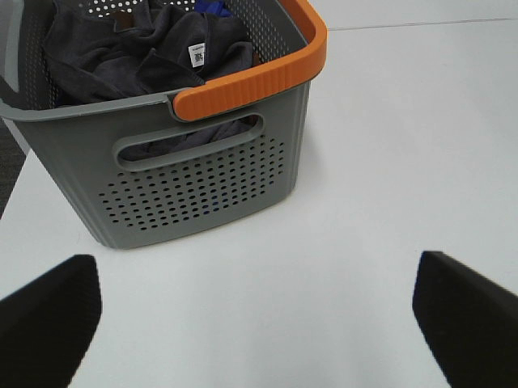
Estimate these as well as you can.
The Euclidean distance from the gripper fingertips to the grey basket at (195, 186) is 9.6 inches.
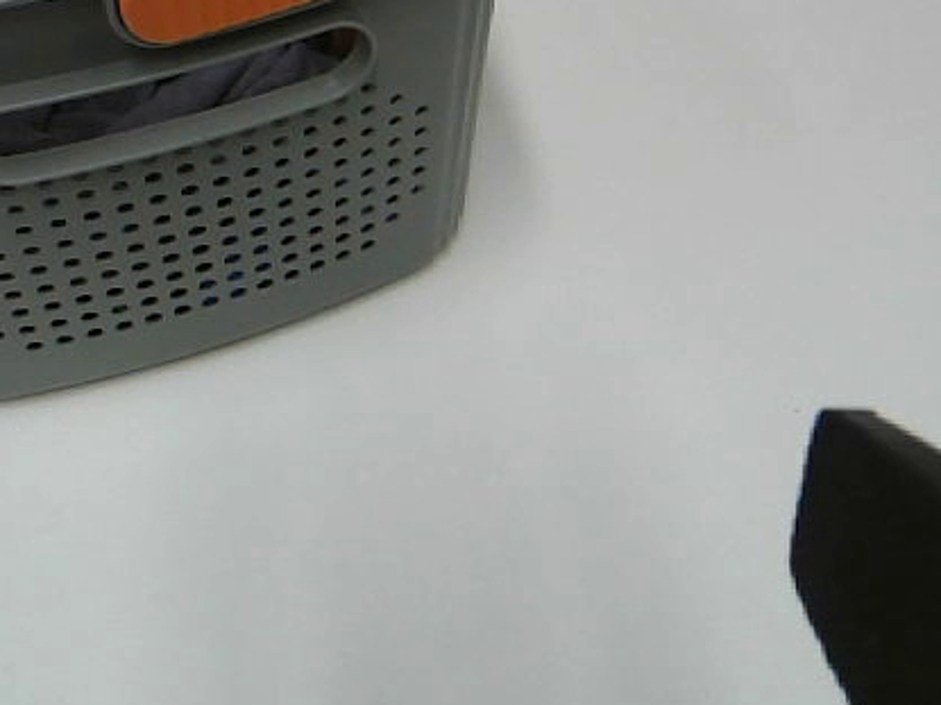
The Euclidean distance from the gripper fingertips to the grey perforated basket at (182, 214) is 9.4 inches.
